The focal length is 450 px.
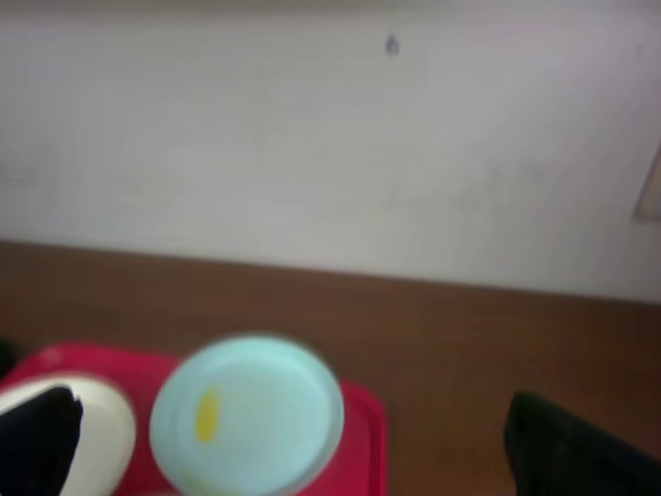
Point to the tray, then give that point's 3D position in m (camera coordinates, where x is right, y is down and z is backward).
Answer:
(365, 427), at (0.034, 0.182, -0.456)

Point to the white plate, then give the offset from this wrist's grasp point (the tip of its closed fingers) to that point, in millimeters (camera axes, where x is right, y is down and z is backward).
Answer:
(108, 427), offset (-212, 145, -330)

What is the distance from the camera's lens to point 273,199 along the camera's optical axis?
691mm

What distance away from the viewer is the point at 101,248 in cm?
75.0

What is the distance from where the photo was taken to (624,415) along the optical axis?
495 millimetres

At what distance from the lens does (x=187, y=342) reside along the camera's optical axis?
552mm

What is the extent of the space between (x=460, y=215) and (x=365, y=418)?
336 millimetres

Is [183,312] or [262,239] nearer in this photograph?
[183,312]

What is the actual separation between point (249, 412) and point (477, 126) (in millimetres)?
453

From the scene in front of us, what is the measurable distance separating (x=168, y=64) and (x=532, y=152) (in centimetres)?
50.8

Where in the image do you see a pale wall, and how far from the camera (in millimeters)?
[294, 138], 643 millimeters

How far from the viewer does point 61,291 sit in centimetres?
63.3

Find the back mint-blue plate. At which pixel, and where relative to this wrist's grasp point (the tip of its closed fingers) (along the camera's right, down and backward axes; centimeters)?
(248,412), offset (-7.5, 13.4, -35.7)

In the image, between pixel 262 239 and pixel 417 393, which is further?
pixel 262 239

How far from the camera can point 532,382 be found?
20.85 inches

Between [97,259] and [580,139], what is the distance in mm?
734

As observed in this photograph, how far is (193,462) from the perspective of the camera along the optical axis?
0.40m

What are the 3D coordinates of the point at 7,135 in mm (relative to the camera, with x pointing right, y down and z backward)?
(-531, -185, -683)

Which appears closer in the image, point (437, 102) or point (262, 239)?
point (437, 102)

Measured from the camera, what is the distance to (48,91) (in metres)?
0.64

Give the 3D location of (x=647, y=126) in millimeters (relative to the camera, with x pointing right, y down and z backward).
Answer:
(382, -148, -573)
